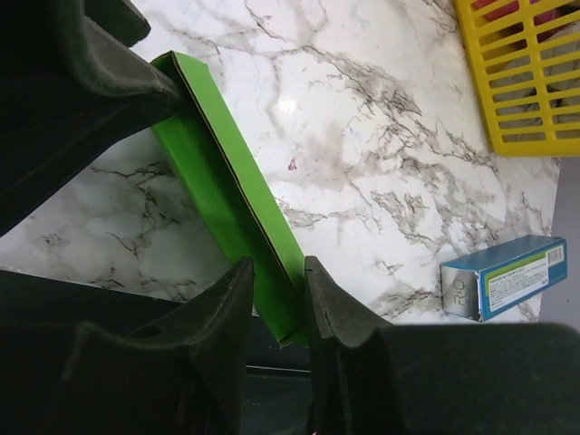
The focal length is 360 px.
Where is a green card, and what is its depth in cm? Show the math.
Location: (210, 156)
Endpoints: (159, 58), (305, 344)
Size in pixels = sqrt((305 - 159)^2 + (344 - 58)^2) = 321 px
True size: about 13.3 cm
Distance = focal length * true size / size in pixels = 360 * 13.3 / 321 = 14.9 cm
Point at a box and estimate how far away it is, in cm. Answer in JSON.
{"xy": [488, 281], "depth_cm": 32.2}
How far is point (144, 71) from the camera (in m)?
0.097
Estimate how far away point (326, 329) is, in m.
0.077
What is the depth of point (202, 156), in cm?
14.6
